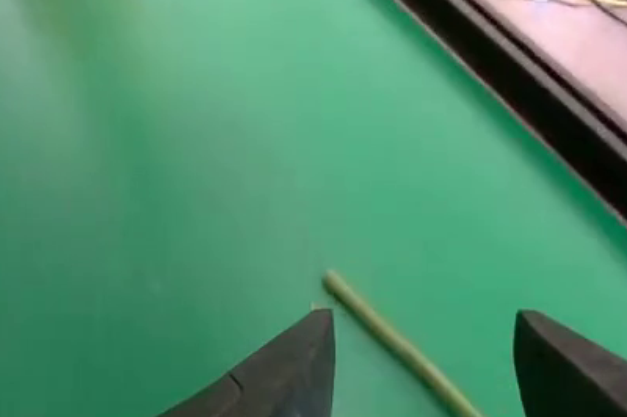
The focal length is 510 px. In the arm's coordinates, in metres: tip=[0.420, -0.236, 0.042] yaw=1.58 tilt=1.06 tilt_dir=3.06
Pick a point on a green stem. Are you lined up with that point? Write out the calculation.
Green stem: at (427, 370)
Where the gripper would land if lowered vertically: (391, 408)
Gap right in the image ≈ 0.010 m
Gap up in the image ≈ 0.012 m
Image right, in the arm's axes = (cos(yaw), sin(yaw)) = (cos(1.58), sin(1.58)) = (-0.009, 1.000)
Image up, in the arm's axes = (-sin(yaw), cos(yaw)) = (-1.000, -0.009)
Move = gap right · image right + gap up · image up = 0.010 · (-0.009, 1.000) + 0.012 · (-1.000, -0.009) = (-0.012, 0.010) m
New position = tip + move = (0.420, -0.236) + (-0.012, 0.010) = (0.408, -0.226) m
Distance to move = √((-0.012)² + 0.010²) = 0.016 m
Lined up (within 0.02 m)? 0.016 < 0.02, so yes
